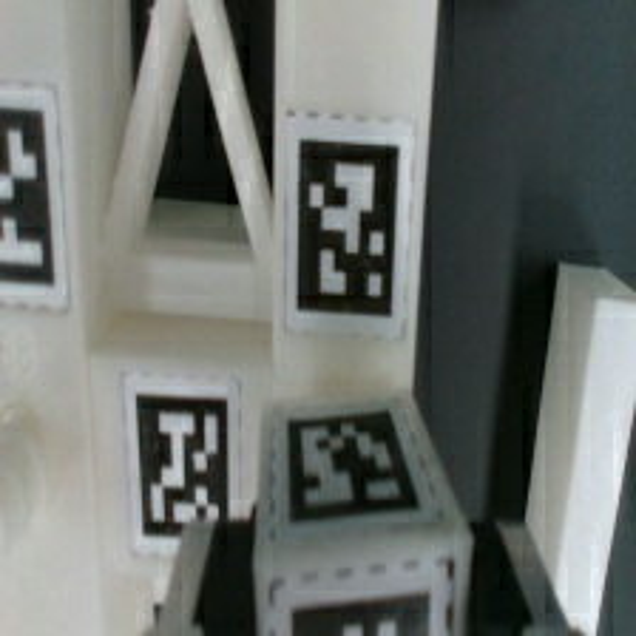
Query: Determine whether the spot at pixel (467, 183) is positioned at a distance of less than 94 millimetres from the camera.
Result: no
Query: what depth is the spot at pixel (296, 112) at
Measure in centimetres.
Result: 9.1 centimetres
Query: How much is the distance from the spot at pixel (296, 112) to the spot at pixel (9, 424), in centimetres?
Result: 7.3 centimetres
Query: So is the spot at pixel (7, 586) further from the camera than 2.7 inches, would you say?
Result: yes
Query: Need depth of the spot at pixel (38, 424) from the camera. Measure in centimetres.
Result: 10.2 centimetres
